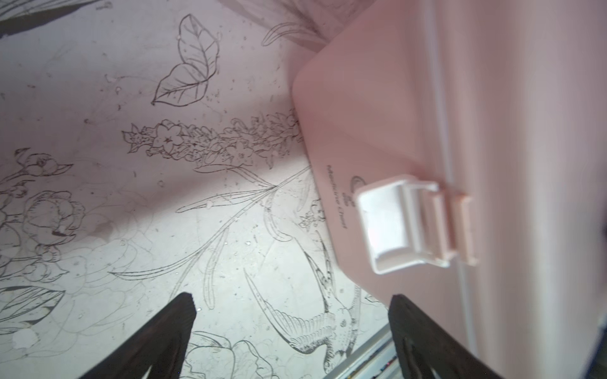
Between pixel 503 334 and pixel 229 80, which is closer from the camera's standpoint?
pixel 503 334

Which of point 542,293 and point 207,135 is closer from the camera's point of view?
point 542,293

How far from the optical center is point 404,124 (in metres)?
0.101

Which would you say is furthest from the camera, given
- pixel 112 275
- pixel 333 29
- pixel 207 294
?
pixel 333 29

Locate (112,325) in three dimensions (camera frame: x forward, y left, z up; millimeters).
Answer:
(149, 127, -92)

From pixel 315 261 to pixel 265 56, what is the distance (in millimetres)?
186

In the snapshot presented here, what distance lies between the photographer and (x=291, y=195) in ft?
0.661

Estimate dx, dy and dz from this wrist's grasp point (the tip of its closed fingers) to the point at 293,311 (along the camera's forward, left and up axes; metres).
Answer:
(0.117, 0.000, -0.067)

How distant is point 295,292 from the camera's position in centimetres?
21.1

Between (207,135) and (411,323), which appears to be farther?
(207,135)

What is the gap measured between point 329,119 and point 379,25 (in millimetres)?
63

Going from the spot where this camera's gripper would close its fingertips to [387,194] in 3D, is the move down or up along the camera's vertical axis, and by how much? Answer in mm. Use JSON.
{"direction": "up", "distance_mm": 46}

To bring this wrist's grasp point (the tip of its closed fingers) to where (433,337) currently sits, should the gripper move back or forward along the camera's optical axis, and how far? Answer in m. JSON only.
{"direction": "back", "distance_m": 0.023}

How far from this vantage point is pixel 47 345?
0.135m

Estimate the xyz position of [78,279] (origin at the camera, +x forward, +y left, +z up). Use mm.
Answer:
(139, 141, -58)

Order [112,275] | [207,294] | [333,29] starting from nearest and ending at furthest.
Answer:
1. [112,275]
2. [207,294]
3. [333,29]

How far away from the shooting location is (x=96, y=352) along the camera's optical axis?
14.6cm

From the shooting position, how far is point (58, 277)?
135 millimetres

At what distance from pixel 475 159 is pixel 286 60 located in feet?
0.536

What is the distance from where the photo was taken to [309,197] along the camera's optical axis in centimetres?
21.0

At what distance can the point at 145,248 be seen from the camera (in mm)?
154

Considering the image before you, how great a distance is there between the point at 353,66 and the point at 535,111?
7.9 cm

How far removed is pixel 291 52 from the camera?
0.625 ft

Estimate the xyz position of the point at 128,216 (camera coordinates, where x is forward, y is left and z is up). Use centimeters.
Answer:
(14.8, 11.5, -2.0)

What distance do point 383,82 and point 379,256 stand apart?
8.3 centimetres

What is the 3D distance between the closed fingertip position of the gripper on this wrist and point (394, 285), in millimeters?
91

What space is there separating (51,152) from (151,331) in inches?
5.35
